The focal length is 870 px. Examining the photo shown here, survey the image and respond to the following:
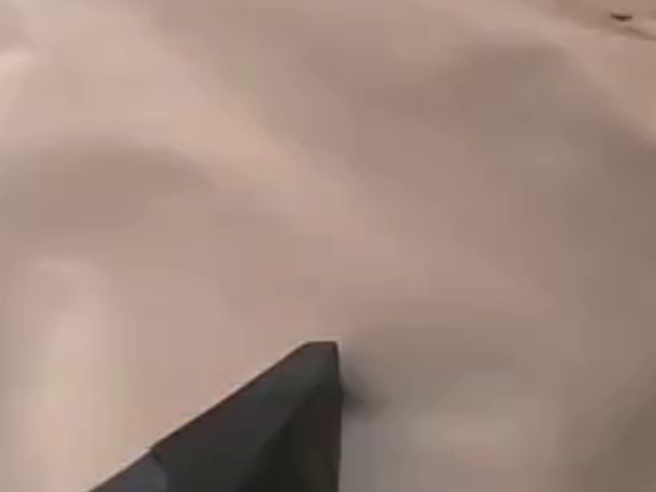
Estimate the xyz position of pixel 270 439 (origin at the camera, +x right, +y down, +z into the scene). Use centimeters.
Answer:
(-0.5, 1.7, 7.7)

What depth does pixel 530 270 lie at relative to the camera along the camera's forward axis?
0.388ft

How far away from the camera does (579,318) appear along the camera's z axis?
11.6 centimetres

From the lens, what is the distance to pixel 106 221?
13.1 cm

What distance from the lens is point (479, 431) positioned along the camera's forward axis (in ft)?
0.376

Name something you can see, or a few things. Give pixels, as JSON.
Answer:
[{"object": "beige-tan garment", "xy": [372, 111]}]

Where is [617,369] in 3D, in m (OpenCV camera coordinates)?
(0.039, 0.017, 0.114)

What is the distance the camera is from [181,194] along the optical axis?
0.128 m

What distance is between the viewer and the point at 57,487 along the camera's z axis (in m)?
0.125

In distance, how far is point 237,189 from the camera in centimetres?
12.7

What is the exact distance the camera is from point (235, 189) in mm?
127
